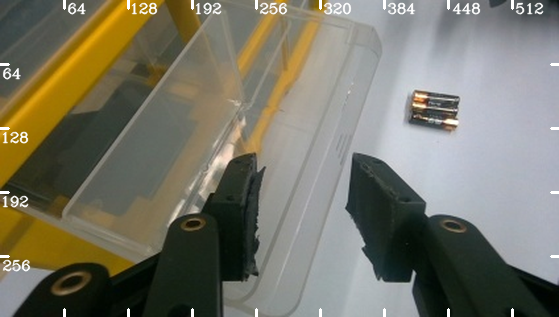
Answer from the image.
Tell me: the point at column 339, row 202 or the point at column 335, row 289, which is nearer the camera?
The point at column 335, row 289.

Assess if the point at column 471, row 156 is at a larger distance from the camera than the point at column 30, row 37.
Yes.

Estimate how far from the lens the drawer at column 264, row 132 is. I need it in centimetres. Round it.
About 33 centimeters.

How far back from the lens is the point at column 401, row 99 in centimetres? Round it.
About 35 centimeters.

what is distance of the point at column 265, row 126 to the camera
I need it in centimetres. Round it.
About 33 centimeters.

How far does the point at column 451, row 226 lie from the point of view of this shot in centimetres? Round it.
About 7 centimeters.

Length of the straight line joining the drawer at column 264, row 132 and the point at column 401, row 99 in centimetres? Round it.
About 17 centimeters.

